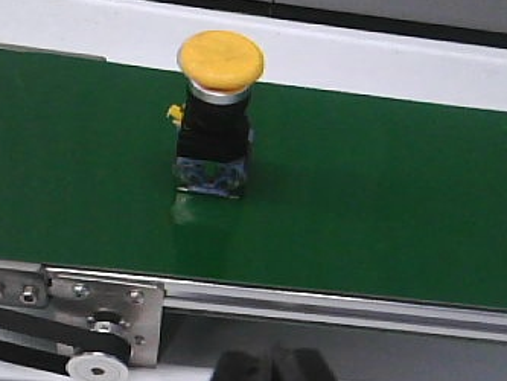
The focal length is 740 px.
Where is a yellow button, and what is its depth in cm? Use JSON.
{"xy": [223, 60], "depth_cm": 32.7}
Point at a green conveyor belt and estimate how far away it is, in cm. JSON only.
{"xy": [395, 200], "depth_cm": 38.4}
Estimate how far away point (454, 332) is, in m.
0.353
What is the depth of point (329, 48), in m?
0.587
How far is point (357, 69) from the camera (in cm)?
57.2
